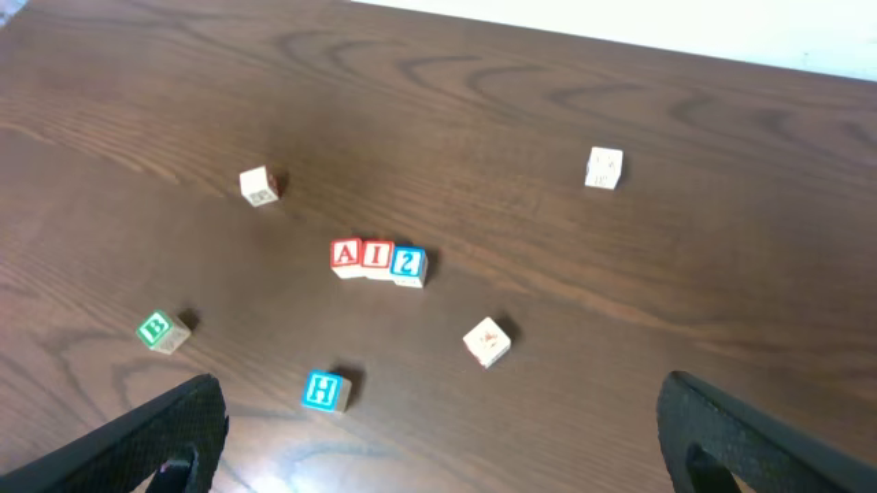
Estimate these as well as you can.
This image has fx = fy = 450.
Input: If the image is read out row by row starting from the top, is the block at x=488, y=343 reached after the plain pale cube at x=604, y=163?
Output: Yes.
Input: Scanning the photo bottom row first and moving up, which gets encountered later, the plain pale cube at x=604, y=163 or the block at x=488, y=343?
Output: The plain pale cube.
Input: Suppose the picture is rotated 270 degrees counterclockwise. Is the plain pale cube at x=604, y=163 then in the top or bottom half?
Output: Bottom.
